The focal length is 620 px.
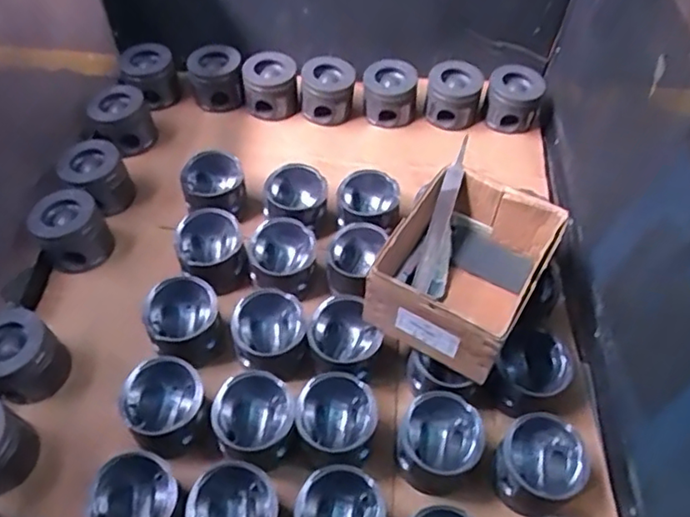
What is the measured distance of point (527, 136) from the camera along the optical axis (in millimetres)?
985

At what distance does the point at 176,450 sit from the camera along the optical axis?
0.67 metres

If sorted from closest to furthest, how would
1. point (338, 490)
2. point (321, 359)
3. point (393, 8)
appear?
point (338, 490) < point (321, 359) < point (393, 8)

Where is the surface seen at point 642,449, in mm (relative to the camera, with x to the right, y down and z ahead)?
(336, 216, 710)

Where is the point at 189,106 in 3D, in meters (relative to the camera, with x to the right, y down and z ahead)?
(-0.251, -0.246, 0.995)

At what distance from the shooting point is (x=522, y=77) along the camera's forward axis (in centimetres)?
96.3

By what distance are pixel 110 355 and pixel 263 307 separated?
202mm

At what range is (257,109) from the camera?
980 mm

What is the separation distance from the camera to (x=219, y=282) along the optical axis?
78.2cm

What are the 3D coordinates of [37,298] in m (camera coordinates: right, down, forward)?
(-0.394, 0.051, 0.794)

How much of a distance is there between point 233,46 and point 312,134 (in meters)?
0.18

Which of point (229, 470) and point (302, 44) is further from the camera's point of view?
point (302, 44)

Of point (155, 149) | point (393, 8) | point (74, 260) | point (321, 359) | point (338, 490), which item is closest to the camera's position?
point (338, 490)

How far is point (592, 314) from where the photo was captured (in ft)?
2.72

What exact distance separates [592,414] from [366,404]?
0.27 metres

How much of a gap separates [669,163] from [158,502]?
71.7cm

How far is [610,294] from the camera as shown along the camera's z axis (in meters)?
0.78

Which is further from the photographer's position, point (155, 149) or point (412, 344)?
point (155, 149)

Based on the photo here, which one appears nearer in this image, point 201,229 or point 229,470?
point 229,470

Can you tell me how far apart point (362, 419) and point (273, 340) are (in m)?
0.15

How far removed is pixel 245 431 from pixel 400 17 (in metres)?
0.82

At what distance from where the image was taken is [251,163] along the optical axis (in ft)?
3.19

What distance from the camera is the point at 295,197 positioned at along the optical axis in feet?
2.78
